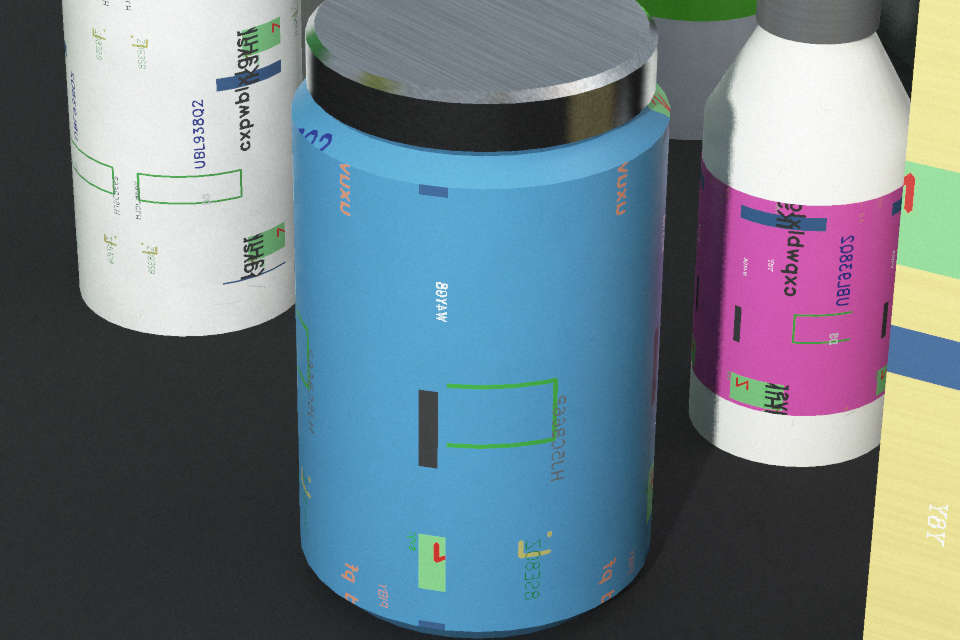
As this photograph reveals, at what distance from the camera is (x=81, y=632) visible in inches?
26.76

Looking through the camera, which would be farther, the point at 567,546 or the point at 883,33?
the point at 883,33

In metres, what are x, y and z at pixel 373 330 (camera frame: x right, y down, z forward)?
(-0.023, 0.002, 0.641)

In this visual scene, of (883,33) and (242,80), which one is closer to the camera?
(242,80)

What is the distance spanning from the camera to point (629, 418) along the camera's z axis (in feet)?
2.181

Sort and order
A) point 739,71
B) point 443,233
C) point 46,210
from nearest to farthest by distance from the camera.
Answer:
point 443,233 < point 739,71 < point 46,210

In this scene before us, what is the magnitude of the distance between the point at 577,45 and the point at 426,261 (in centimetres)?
5.7

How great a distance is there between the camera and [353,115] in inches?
24.62

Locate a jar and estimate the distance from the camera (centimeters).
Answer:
[478,306], 63.1 centimeters

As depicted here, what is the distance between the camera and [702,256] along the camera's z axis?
29.16 inches

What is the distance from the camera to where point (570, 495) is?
0.660 m

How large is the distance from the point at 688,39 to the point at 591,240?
282 mm

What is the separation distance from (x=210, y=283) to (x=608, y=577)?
17.0 cm

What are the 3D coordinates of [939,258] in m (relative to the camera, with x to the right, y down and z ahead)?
(0.092, -0.012, 0.587)

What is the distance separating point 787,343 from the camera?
2.397 ft

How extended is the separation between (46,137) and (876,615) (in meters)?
0.378

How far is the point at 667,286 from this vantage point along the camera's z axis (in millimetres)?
832

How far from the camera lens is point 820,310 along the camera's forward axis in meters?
0.726
